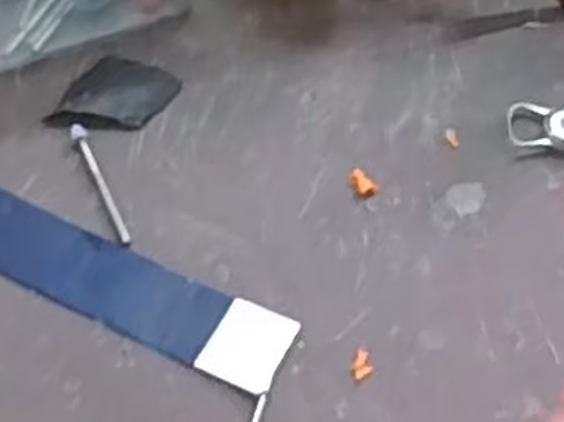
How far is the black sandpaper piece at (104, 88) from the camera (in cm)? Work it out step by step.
Edge pixels: (44, 122), (182, 83)
Real size: about 4.2 cm
Size in the image = sqrt((182 - 44)^2 + (122 - 83)^2) = 143 px
Focal length: about 1010 px
Depth = focal length * real size / size in the image = 1010 * 4.2 / 143 = 29.7 cm
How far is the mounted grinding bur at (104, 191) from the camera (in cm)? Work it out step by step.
Edge pixels: (74, 123), (125, 245)
Real size: about 3.7 cm
Size in the image = sqrt((125 - 74)^2 + (245 - 123)^2) = 132 px
Depth = focal length * real size / size in the image = 1010 * 3.7 / 132 = 28.3 cm
